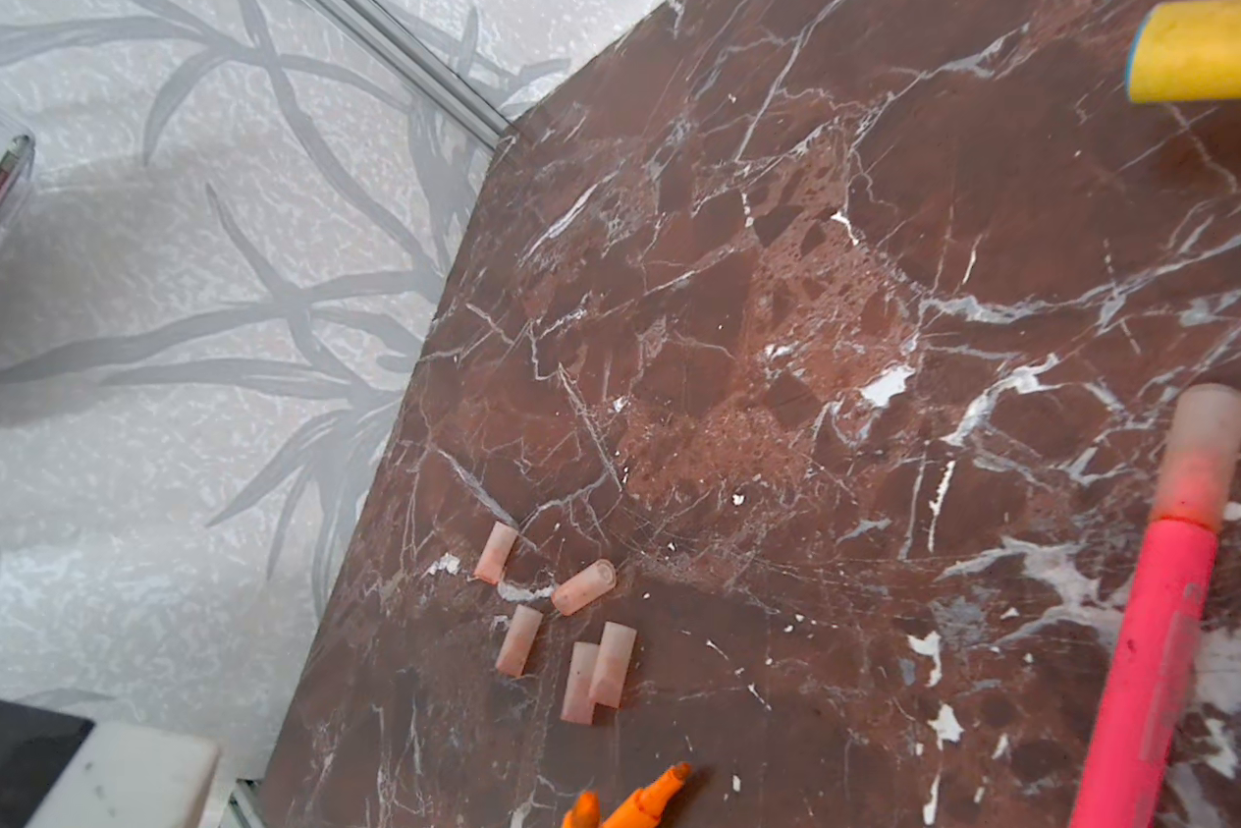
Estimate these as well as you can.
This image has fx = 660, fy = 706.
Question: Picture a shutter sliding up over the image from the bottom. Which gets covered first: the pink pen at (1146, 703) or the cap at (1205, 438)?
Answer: The pink pen

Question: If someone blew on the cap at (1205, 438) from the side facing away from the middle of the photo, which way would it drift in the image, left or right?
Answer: Left

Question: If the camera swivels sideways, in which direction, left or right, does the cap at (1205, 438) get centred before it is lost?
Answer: Right

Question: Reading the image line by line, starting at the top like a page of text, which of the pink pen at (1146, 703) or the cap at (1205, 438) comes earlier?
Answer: The cap

